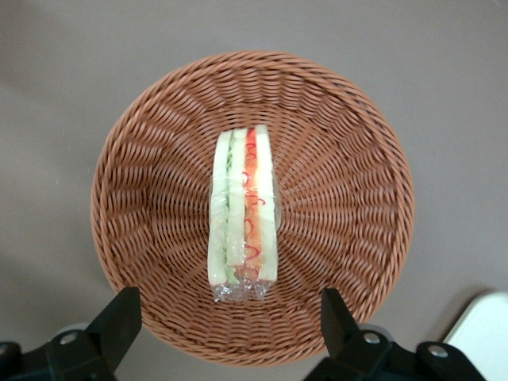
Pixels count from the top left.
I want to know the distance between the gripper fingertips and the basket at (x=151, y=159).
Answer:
Approx. 19.0 cm.
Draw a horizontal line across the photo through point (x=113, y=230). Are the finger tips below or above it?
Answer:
Below.
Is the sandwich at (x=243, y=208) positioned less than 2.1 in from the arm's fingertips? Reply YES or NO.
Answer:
NO.
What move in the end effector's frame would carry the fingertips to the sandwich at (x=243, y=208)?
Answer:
Right 0.3 cm; up 3.0 cm; forward 7.4 cm.
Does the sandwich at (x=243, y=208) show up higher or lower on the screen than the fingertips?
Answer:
Higher.
